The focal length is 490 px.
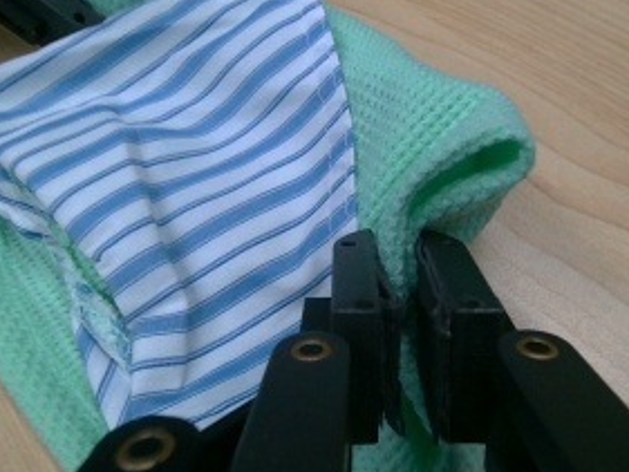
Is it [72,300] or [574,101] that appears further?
[574,101]

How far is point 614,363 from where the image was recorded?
107mm

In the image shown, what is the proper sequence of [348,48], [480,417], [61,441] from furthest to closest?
[348,48]
[61,441]
[480,417]

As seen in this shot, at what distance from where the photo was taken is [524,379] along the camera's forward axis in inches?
2.34

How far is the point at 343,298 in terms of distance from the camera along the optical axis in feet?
0.248

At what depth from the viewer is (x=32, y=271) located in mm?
117

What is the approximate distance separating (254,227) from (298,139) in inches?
1.04

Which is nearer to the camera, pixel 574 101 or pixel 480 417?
pixel 480 417

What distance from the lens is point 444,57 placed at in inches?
6.25

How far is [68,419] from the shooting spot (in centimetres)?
9.6

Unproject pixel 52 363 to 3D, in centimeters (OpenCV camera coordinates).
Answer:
(-5.2, 2.6, 10.2)

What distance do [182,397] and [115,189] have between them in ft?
0.161

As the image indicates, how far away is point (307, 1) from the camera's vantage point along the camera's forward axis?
0.136 meters

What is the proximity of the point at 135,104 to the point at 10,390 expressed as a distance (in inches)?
3.02

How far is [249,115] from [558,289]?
0.301 ft

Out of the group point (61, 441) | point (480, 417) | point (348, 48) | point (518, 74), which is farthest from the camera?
point (518, 74)

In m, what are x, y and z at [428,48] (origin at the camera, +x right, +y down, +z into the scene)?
(0.039, -0.064, 0.162)

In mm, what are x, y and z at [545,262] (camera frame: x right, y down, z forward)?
(60, 7, 121)

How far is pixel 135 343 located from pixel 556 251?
102mm

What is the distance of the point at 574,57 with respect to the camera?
15.2 cm

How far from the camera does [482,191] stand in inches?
3.58

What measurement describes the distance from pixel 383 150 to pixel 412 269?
0.081 feet

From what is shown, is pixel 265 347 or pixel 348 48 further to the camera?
pixel 348 48
